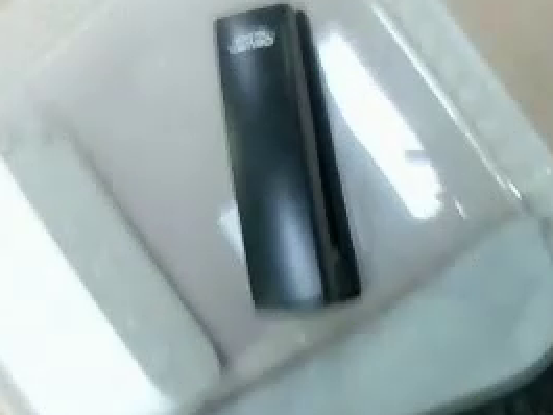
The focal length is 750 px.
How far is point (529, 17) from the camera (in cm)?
29.0
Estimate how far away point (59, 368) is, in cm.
25.5
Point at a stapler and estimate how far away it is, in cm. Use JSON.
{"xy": [286, 161], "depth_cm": 26.6}
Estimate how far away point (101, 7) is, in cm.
31.4
